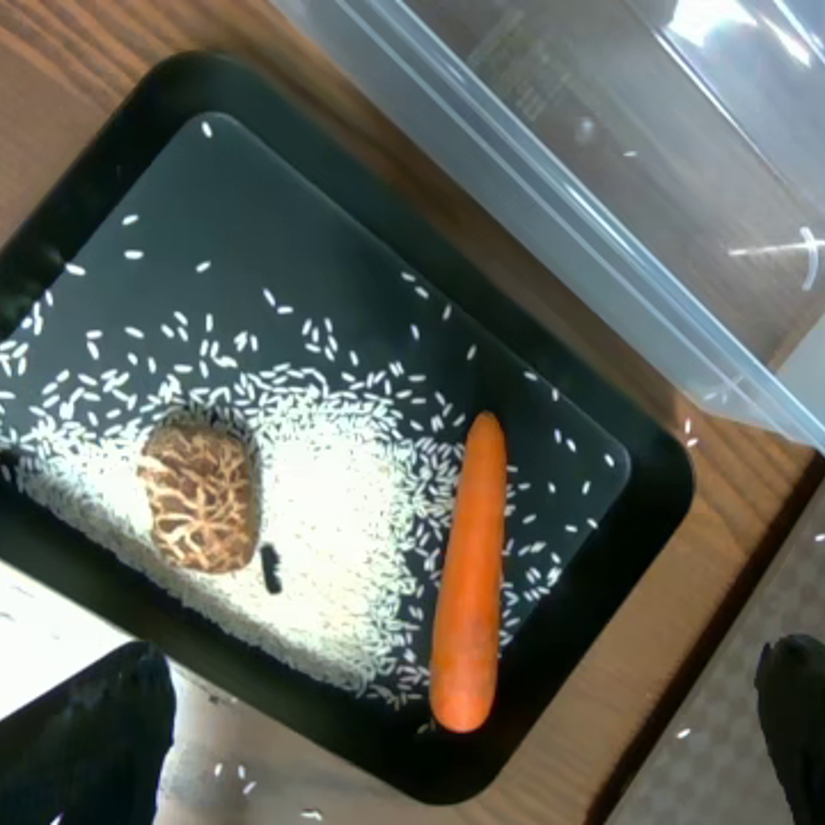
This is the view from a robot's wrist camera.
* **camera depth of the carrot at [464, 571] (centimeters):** 31.9
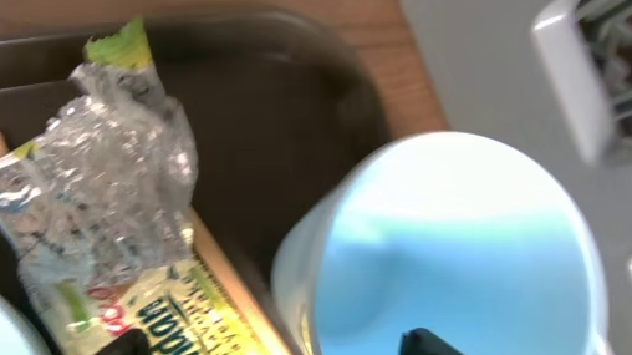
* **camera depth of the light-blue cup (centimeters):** 14.6
